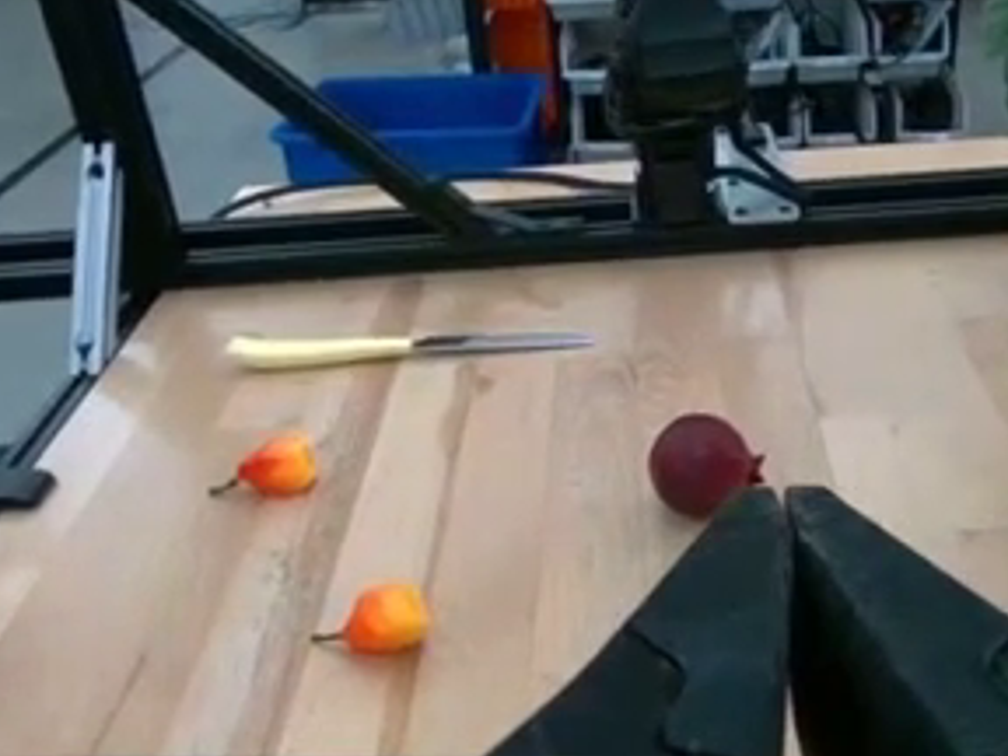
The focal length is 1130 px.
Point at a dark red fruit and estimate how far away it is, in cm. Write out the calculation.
Pixel: (701, 453)
Edges: (666, 502), (736, 432)
Size in pixels = √((736 − 666)² + (502 − 432)²) = 99 px
Real size ≈ 4.5 cm
Distance from the camera = focal length × real size ÷ size in pixels = 1130 × 4.5 ÷ 99 = 51.4 cm
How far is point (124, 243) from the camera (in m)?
0.738
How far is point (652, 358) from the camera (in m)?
0.658
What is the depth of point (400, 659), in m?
0.460
